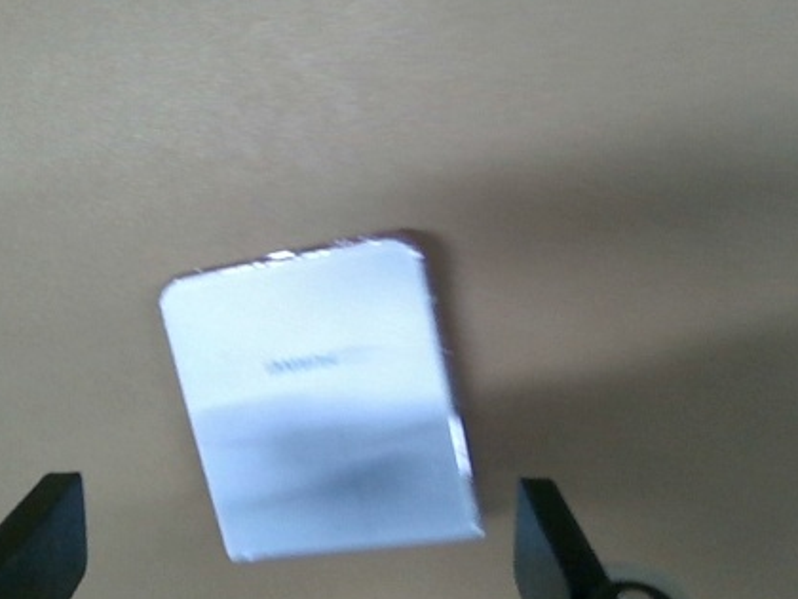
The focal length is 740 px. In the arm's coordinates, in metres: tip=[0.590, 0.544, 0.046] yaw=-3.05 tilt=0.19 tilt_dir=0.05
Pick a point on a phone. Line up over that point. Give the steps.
Phone: pixel (323, 398)
Going straight down, the gripper lands at: (336, 441)
Offset right in the picture ≈ -0.004 m
Offset up in the picture ≈ 0.011 m
Picture right, in the arm's axes = (cos(yaw), sin(yaw)) = (cos(-3.05), sin(-3.05)) = (-0.996, -0.091)
Picture up, in the arm's axes = (-sin(yaw), cos(yaw)) = (0.091, -0.996)
Move = offset right · picture right + offset up · picture up = -0.004 · (-0.996, -0.091) + 0.011 · (0.091, -0.996) = (0.005, -0.011) m
Target = tip + move = (0.590, 0.544) + (0.005, -0.011) = (0.595, 0.533) m
Distance to move = √(0.005² + (-0.011)²) = 0.012 m
Lined up already (within 0.02 m)? 0.012 < 0.02, so yes
